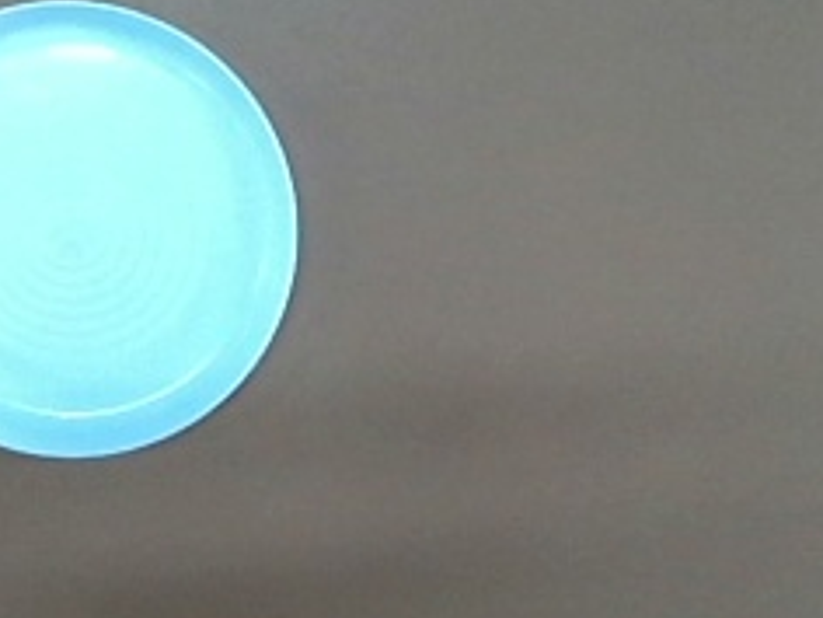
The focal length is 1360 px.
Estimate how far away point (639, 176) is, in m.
0.568
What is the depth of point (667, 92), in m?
0.562
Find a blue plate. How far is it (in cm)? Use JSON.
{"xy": [64, 211], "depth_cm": 55.7}
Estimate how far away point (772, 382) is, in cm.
58.7
